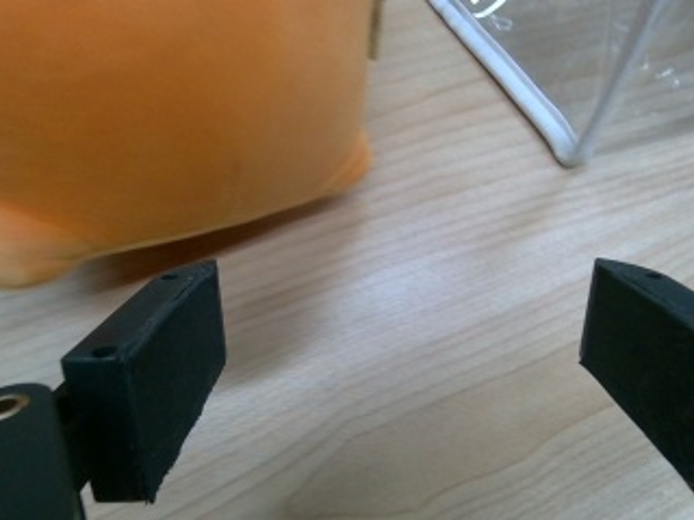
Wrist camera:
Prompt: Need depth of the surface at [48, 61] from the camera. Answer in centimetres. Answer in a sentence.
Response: The surface at [48, 61] is at a depth of 8.2 centimeters.

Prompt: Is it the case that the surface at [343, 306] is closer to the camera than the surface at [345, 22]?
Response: no

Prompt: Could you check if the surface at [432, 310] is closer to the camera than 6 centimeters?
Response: no

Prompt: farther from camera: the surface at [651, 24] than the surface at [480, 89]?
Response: no

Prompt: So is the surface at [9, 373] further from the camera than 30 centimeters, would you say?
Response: no

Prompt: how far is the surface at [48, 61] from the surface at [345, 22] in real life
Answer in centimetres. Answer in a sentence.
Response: The surface at [345, 22] and the surface at [48, 61] sit about 6.5 centimeters from each other.

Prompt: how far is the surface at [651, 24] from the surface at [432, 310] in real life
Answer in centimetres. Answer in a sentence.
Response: The distance from the surface at [432, 310] to the surface at [651, 24] is 10.8 centimeters.

